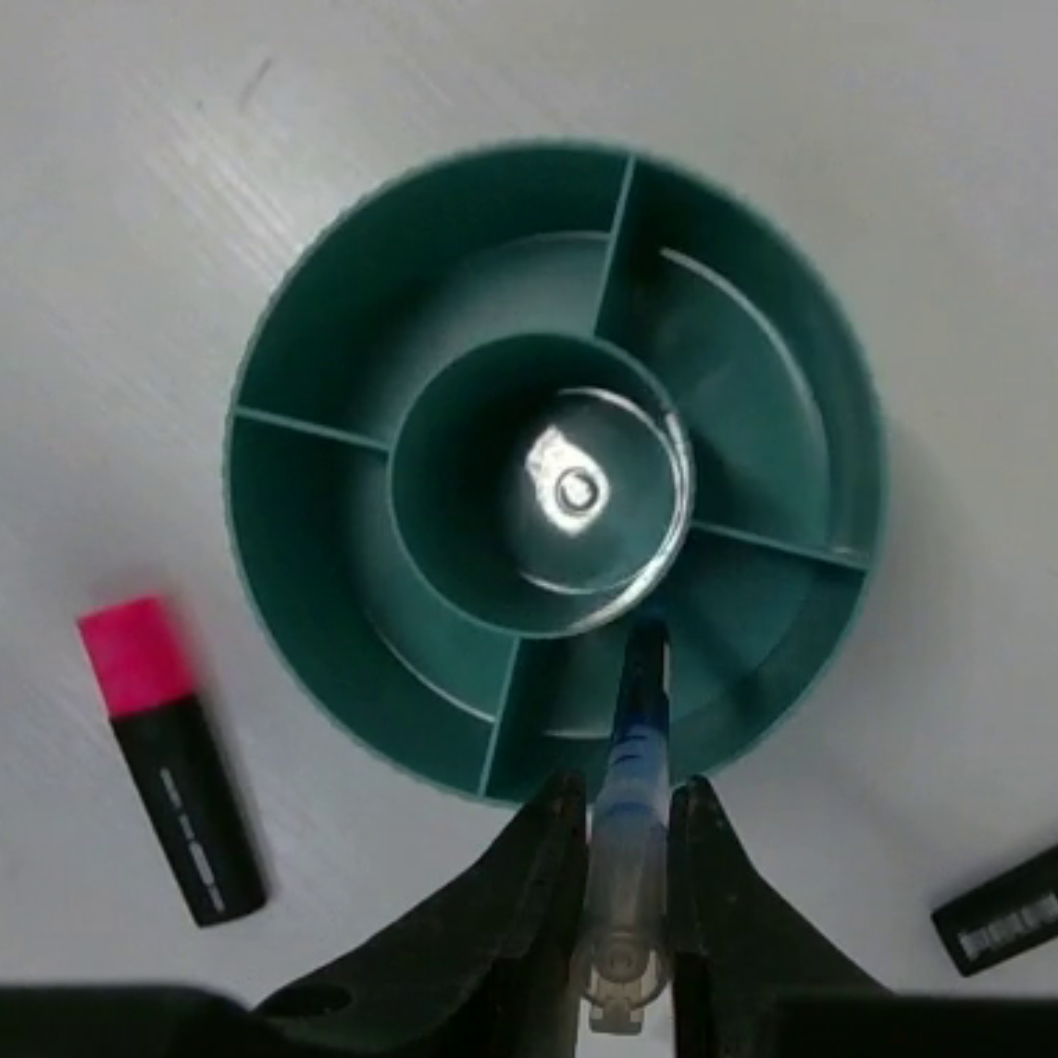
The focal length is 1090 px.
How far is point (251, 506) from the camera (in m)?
0.25
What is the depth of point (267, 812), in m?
0.35
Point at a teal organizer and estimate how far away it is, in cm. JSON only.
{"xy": [551, 395], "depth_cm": 28.0}
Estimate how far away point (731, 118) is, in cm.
32.2
